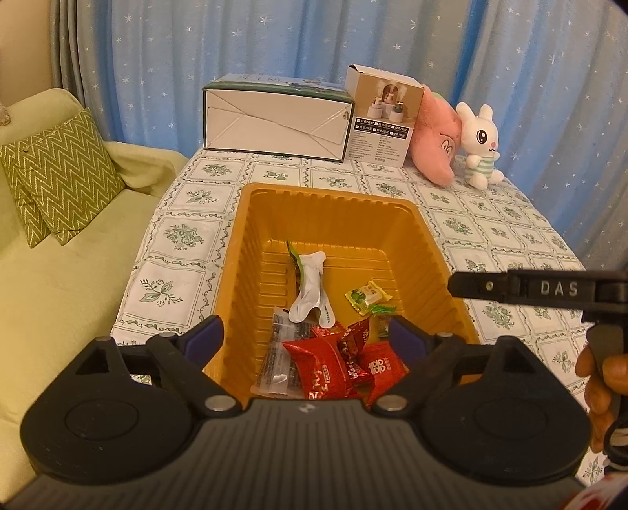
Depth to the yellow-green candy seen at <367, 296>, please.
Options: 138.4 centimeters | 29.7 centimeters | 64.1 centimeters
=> 29.7 centimeters
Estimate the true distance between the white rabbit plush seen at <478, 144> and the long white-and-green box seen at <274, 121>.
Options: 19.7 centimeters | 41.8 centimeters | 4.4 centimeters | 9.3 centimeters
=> 41.8 centimeters
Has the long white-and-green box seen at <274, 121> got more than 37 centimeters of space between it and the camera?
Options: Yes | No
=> Yes
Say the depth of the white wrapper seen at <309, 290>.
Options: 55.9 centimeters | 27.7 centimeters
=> 27.7 centimeters
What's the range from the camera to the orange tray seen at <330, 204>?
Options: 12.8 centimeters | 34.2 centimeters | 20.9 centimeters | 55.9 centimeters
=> 34.2 centimeters
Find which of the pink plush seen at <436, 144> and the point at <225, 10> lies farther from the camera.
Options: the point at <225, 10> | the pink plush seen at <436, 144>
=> the point at <225, 10>
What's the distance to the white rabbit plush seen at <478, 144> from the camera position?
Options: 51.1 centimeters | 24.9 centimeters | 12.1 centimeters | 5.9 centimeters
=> 51.1 centimeters
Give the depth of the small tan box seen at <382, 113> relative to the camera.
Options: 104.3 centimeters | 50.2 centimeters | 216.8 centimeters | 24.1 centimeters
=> 50.2 centimeters
